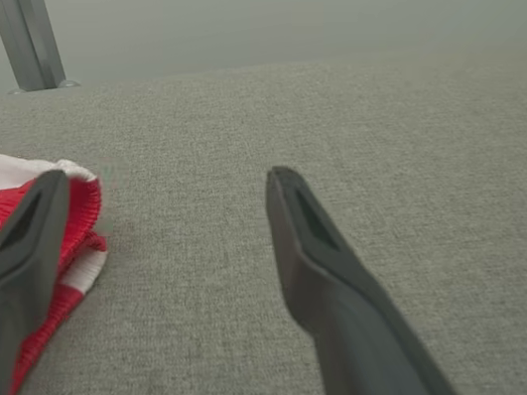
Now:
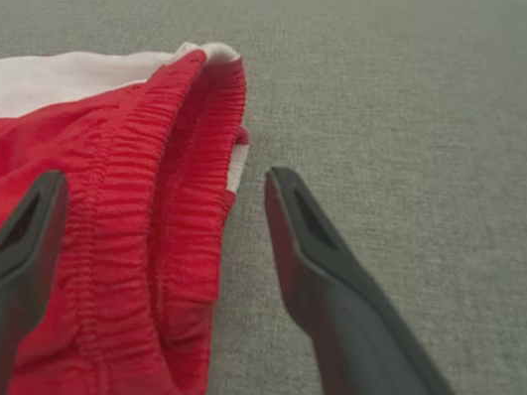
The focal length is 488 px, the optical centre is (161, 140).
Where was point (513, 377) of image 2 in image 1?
[228, 358]
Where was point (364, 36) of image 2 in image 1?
[164, 122]
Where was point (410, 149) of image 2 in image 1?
[181, 204]
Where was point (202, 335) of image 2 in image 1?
out of view
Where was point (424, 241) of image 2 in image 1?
[180, 272]
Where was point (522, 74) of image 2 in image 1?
[272, 135]
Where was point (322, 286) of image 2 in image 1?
on the gripper
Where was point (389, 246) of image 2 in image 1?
[154, 280]
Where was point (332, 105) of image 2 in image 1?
[129, 180]
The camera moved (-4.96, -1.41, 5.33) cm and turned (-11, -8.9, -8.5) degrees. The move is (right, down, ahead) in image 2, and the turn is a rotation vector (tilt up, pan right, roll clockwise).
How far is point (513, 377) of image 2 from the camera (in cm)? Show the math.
Same point in image 1: (228, 358)
Lens distortion: too large to triangulate
Depth by eye: about 12.3 cm
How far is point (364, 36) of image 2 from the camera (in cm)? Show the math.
Same point in image 1: (164, 122)
Lens distortion: small
Without the rotation = (164, 122) rotated by (11, 8.9, 8.5) degrees = (251, 32)
Disparity in x = 251 - 364 = -113 px
Pixels from centre = 251 - 161 = 90 px
Depth = (focal length * move right - pixels from centre * move ahead) / disparity = (488 * (-4.96) - 90 * 5.33) / (-113) = (-2420.48 - 479.7) / (-113) = -2900.18 / (-113) = 25.7 cm
